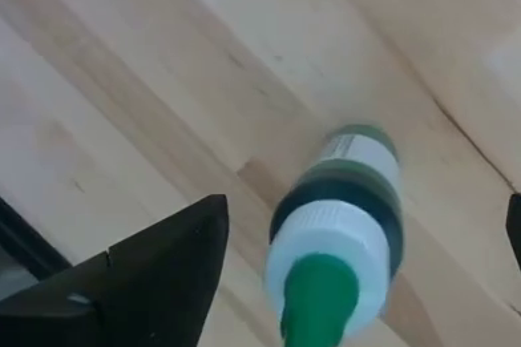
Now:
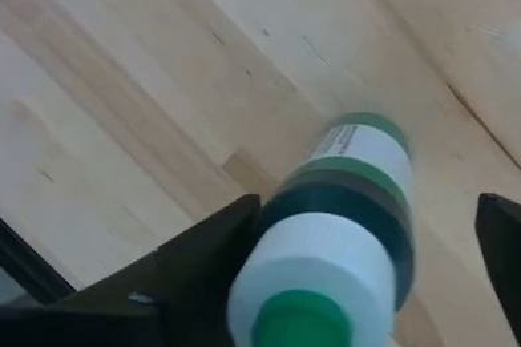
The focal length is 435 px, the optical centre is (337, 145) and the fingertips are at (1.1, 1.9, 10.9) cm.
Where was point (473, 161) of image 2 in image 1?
[456, 164]
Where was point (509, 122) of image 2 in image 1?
[487, 132]
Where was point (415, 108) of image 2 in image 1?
[405, 120]
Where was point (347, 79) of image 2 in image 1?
[347, 96]
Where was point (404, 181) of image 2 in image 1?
[395, 181]
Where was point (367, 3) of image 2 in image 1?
[364, 31]
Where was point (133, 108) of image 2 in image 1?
[158, 123]
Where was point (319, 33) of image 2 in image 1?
[323, 57]
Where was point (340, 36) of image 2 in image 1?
[341, 60]
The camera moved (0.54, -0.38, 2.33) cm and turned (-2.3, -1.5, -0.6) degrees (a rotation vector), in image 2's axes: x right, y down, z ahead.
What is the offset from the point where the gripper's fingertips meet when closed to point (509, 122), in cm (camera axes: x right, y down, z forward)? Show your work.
Same point in image 1: (487, 132)
Lens distortion: small
Without the rotation = (487, 132) rotated by (2.3, 1.5, 0.6) degrees = (500, 116)
Disparity in x = 500 - 509 = -9 px, too small to triangulate
Depth: about 14.6 cm
Right of the camera = (x - centre x) * depth / focal length = (509 - 337) * 14.6 / 435 = 5.8 cm
Down from the camera = (y - centre y) * depth / focal length = (122 - 145) * 14.6 / 435 = -0.8 cm
Offset = (right, down, depth) - fingertips = (5.8, -0.8, 14.6) - (1.1, 1.9, 10.9) = (4.7, -2.7, 3.7) cm
Between the fingers? no
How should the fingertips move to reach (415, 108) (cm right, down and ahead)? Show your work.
Same point in image 1: (405, 120)
Lens distortion: small
Without the rotation = (405, 120) rotated by (2.3, 1.5, 0.6) degrees = (417, 103)
Disparity in y = 103 - 108 = -5 px, too small to triangulate
Depth: about 15.0 cm
Right of the camera = (x - centre x) * depth / focal length = (415 - 337) * 15.0 / 435 = 2.7 cm
Down from the camera = (y - centre y) * depth / focal length = (108 - 145) * 15.0 / 435 = -1.3 cm
Offset = (right, down, depth) - fingertips = (2.7, -1.3, 15.0) - (1.1, 1.9, 10.9) = (1.6, -3.2, 4.1) cm
Between the fingers? no
